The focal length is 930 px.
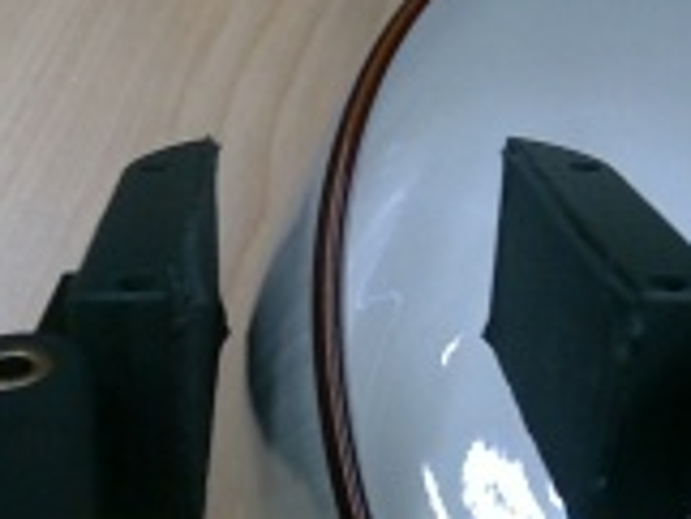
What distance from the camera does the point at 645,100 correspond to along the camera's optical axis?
181 mm

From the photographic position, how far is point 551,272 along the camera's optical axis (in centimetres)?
9.5

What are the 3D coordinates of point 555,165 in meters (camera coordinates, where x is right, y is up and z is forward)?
(0.023, 0.010, 0.104)

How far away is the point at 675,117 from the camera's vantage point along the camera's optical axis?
0.601 ft

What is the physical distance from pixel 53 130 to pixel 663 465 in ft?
0.643

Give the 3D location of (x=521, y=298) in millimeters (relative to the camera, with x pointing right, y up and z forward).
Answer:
(19, -4, 104)

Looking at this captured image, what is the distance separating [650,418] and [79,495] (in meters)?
0.049

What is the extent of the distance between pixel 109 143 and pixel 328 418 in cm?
16.9

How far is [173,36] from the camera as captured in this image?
0.850ft

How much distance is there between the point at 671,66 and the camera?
0.580 feet

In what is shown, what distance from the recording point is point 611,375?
0.082 metres

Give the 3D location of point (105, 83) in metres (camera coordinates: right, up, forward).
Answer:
(-0.065, 0.048, 0.250)

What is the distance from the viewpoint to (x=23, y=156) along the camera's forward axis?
0.780 ft

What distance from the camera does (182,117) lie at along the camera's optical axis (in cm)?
24.7

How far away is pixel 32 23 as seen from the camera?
0.257 meters
